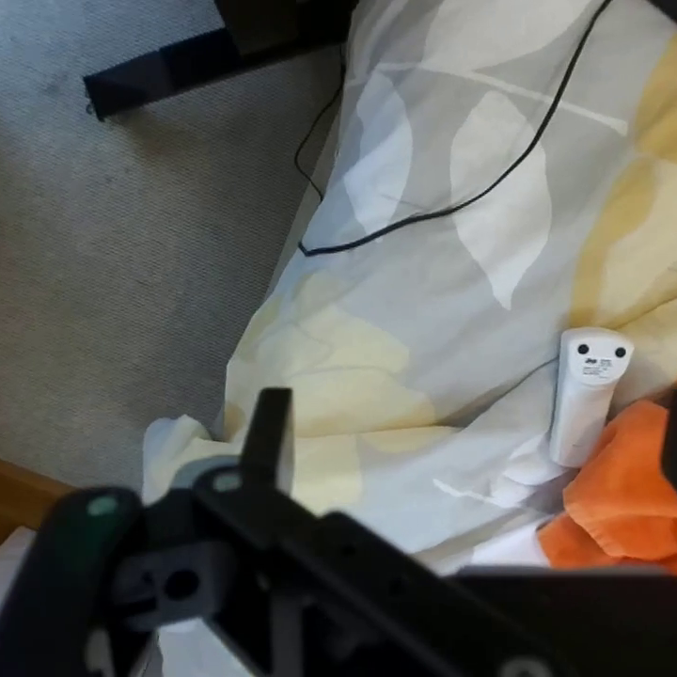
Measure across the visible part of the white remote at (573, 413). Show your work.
Actual size ~ 13.6 cm
Opposite edges: (557, 464), (602, 328)
Apparent size = sqrt((602 - 557)**2 + (464 - 328)**2) = 143 px
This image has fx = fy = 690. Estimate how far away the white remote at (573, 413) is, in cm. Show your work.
Depth = focal length * actual size / apparent size = 690 * 13.6 / 143 = 65.6 cm
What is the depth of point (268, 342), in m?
0.683
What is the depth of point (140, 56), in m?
1.146
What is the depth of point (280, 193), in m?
1.297
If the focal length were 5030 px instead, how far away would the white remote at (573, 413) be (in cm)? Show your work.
Depth = focal length * actual size / apparent size = 5030 * 13.6 / 143 = 478.4 cm
